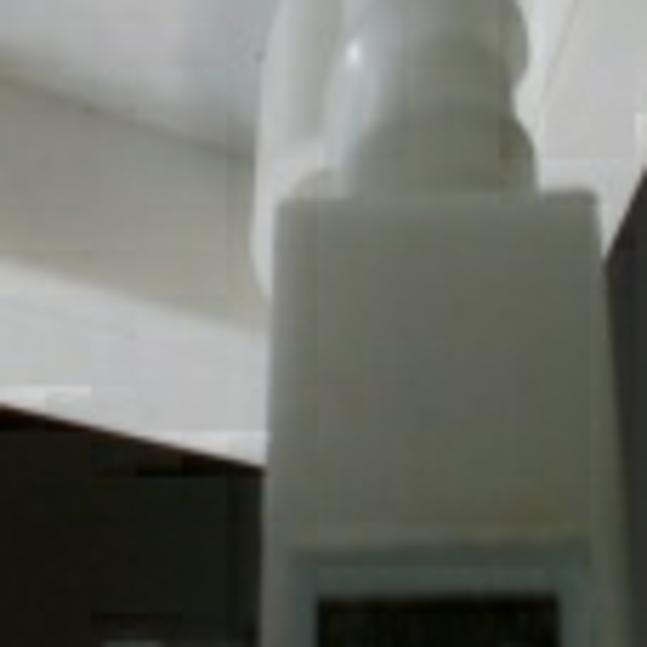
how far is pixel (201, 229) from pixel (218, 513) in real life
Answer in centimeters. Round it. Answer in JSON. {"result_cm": 9}
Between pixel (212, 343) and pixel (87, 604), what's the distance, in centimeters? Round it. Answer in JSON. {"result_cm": 13}
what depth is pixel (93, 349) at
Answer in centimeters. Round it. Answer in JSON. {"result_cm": 18}
